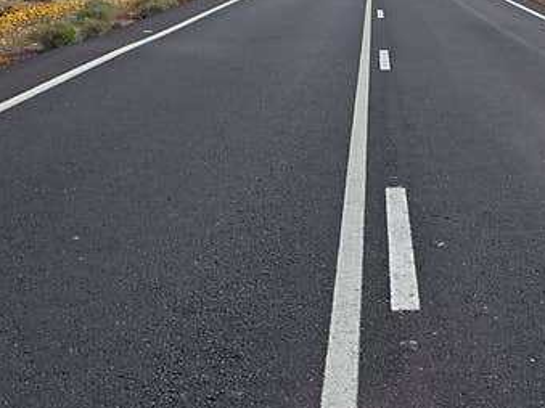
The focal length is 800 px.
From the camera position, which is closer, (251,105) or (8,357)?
(8,357)

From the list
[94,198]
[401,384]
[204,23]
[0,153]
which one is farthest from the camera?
[204,23]

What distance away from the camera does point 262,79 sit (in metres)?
11.2

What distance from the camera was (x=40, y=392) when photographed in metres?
3.60

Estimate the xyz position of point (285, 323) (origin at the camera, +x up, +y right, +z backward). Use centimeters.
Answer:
(-60, 8, -412)

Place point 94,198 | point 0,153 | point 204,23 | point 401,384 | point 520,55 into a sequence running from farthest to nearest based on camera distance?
point 204,23 > point 520,55 > point 0,153 > point 94,198 > point 401,384

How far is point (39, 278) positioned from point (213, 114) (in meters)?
4.51

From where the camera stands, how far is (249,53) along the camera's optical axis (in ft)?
44.3

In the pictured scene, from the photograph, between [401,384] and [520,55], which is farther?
[520,55]

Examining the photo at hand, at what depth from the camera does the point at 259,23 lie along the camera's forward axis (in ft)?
58.7

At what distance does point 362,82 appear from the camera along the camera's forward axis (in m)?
10.9

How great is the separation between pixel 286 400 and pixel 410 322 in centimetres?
92

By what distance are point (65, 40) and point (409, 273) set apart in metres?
12.1

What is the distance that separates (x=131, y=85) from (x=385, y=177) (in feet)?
17.0

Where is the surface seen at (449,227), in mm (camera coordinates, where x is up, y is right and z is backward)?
(-159, 1225, -5403)

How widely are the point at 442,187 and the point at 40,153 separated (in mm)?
3630

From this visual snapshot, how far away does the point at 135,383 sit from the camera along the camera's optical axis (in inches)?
144

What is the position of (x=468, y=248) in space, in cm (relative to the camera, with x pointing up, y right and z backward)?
(-28, 127, -504)

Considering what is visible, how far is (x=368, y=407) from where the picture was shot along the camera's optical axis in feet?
11.0

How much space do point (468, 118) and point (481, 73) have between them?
124 inches

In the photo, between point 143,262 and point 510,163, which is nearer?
point 143,262

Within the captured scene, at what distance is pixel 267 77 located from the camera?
11.3 m

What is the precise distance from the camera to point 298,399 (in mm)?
3441
